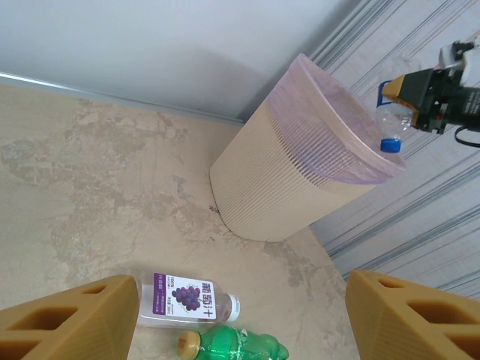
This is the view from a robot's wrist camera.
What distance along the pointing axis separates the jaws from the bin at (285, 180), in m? 0.357 m
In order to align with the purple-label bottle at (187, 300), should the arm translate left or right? Left
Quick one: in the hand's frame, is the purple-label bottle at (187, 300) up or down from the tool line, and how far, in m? 0.241 m down
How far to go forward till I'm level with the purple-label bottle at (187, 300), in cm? 20.5 cm
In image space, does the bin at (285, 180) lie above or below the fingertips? Above
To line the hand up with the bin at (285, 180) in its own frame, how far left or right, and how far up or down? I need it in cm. 7.5 cm to the right; 14.0 cm down
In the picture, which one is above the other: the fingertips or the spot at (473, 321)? The fingertips
